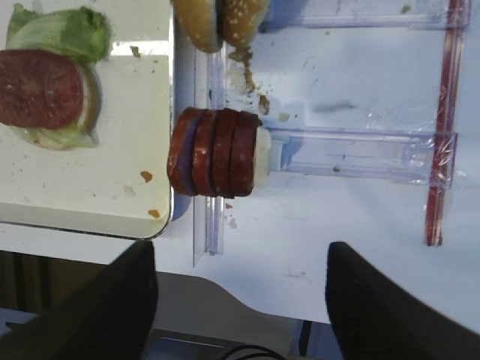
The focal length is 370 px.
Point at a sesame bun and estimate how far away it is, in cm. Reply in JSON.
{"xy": [244, 15], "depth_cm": 19.7}
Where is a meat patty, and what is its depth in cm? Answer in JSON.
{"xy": [40, 82], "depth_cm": 28.6}
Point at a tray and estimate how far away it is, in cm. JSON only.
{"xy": [88, 190], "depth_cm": 32.6}
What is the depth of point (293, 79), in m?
0.274
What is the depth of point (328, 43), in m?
0.265
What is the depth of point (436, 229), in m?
0.267
